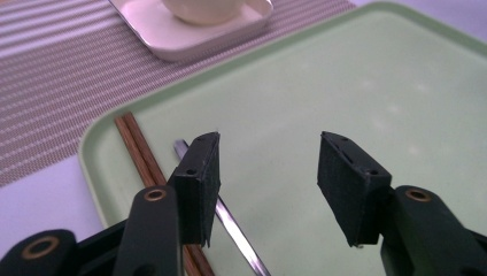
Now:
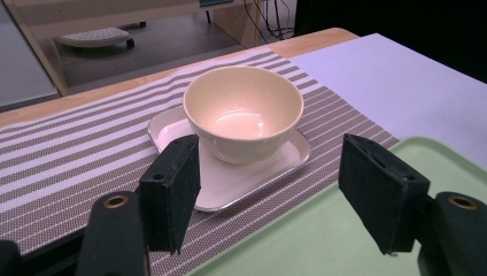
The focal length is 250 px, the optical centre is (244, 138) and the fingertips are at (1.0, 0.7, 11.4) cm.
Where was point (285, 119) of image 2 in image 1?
out of view
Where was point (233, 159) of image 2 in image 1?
[196, 17]
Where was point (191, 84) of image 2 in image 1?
out of view
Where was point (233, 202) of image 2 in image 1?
[193, 44]
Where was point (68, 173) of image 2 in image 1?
[20, 41]
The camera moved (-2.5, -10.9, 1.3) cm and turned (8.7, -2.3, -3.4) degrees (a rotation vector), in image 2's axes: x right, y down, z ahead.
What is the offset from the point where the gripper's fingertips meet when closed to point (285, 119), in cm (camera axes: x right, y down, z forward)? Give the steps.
Match in image 1: out of view, so can't triangulate
Estimated depth ≈ 27.9 cm
Right of the camera = (x - centre x) × depth / focal length = (285 - 244) × 27.9 / 250 = 4.6 cm
Down from the camera = (y - centre y) × depth / focal length = (119 - 138) × 27.9 / 250 = -2.1 cm
Offset = (right, down, depth) - fingertips = (4.6, -2.1, 27.9) - (1.0, 0.7, 11.4) = (3.6, -2.8, 16.5) cm
Between the fingers? no
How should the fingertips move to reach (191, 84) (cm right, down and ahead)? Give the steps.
Match in image 1: out of view, so can't triangulate
Estimated depth ≈ 26.1 cm
Right of the camera = (x - centre x) × depth / focal length = (191 - 244) × 26.1 / 250 = -5.5 cm
Down from the camera = (y - centre y) × depth / focal length = (84 - 138) × 26.1 / 250 = -5.6 cm
Offset = (right, down, depth) - fingertips = (-5.5, -5.6, 26.1) - (1.0, 0.7, 11.4) = (-6.5, -6.3, 14.7) cm
Between the fingers? no
